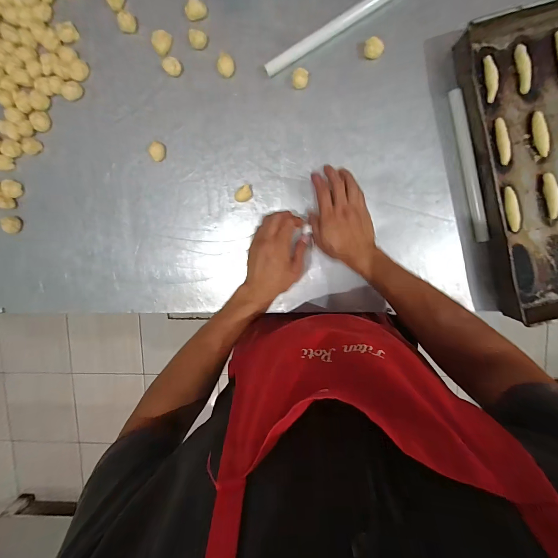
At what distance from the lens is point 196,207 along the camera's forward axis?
1.844 ft

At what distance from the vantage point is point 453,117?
0.500 meters

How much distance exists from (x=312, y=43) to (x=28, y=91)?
54.5cm

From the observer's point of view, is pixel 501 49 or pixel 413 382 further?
pixel 501 49

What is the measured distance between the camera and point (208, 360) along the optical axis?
0.420 meters

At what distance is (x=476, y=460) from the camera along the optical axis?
0.188 m

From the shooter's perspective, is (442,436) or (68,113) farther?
(68,113)

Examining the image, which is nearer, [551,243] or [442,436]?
[442,436]

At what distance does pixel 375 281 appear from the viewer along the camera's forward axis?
46.9cm

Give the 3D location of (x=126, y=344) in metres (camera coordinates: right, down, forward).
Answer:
(-0.812, 0.347, 1.553)

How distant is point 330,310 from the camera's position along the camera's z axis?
604 mm

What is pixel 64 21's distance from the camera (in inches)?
20.42

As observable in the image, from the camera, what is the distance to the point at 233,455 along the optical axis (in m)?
0.228

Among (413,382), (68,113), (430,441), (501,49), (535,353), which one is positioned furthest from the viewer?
(535,353)

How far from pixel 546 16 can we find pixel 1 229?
1.082m

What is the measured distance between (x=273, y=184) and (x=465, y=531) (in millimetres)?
514

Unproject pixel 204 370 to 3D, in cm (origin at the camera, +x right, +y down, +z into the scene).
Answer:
(-10.6, 12.9, 41.6)

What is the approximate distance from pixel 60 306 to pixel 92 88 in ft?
1.451

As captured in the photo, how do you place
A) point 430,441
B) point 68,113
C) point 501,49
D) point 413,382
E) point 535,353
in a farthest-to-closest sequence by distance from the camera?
1. point 535,353
2. point 68,113
3. point 501,49
4. point 413,382
5. point 430,441

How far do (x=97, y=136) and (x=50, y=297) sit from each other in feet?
1.126

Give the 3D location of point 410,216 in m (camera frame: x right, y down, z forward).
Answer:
(0.248, -0.120, 0.543)

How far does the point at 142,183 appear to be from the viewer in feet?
1.837

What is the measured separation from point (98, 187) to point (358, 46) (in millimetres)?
550
